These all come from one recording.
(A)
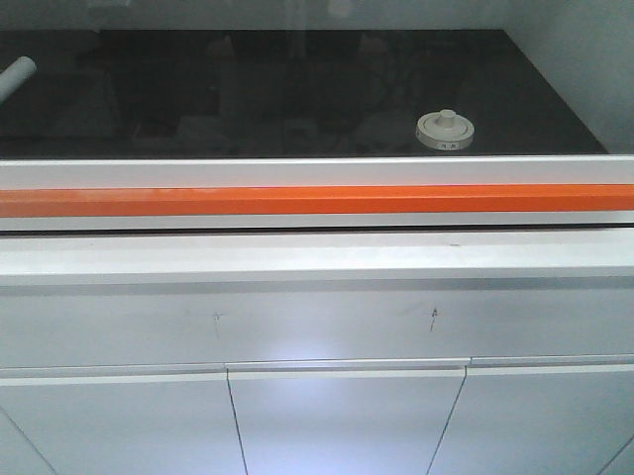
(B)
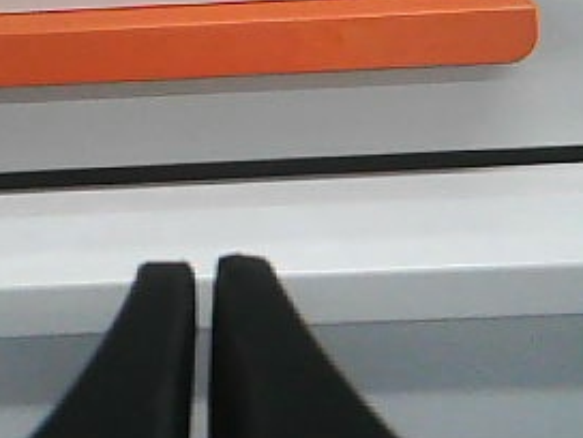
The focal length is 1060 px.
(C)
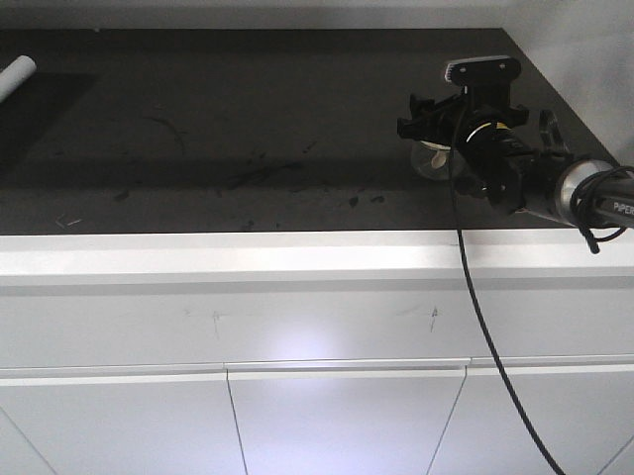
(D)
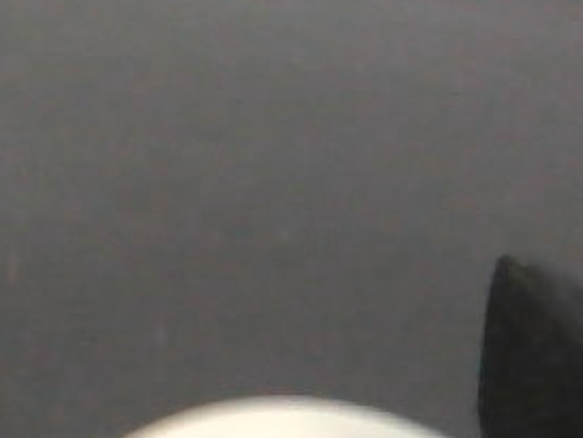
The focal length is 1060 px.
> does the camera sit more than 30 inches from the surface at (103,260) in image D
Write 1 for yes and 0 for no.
0
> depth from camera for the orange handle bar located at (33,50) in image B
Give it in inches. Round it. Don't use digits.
fifteen inches
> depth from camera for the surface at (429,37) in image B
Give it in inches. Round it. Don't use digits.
fifteen inches
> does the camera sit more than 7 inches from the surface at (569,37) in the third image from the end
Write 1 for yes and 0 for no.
1
